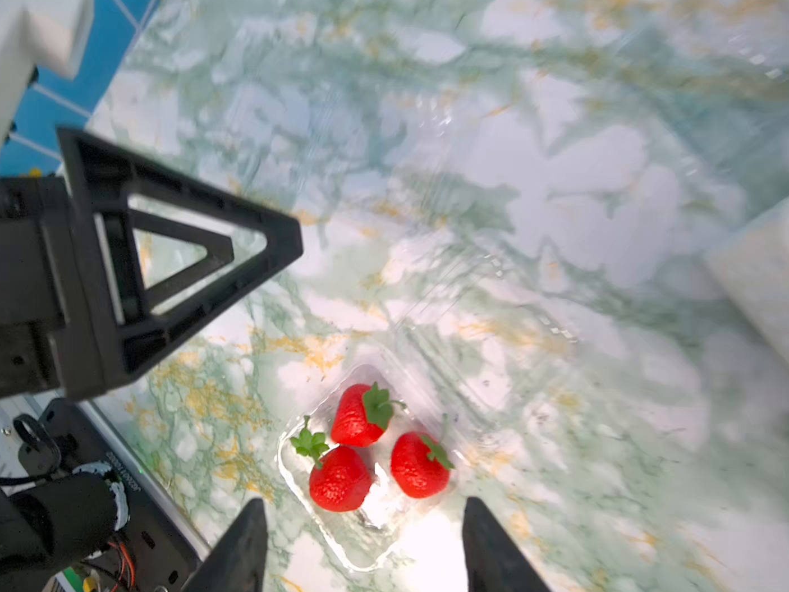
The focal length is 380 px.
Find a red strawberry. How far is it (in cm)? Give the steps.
Location: (421, 464)
Opposite edges: (396, 480), (443, 448)
Apparent size = sqrt((443 - 396)^2 + (480 - 448)^2) = 57 px
Physical size ≈ 3.6 cm
Depth = focal length * physical size / apparent size = 380 * 3.6 / 57 = 24.0 cm
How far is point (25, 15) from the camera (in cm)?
11.8
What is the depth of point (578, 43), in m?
0.274
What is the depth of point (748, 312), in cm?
22.8
